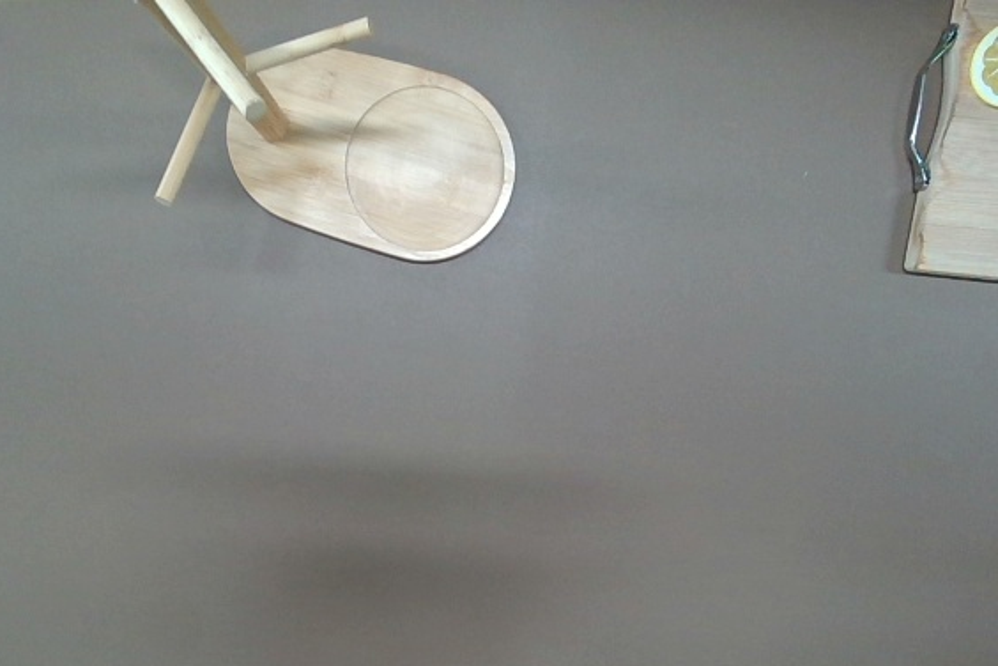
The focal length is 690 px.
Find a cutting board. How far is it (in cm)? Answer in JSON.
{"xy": [952, 240], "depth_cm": 51.8}
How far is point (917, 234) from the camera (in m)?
0.523
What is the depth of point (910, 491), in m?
0.568
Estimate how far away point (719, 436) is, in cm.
55.8
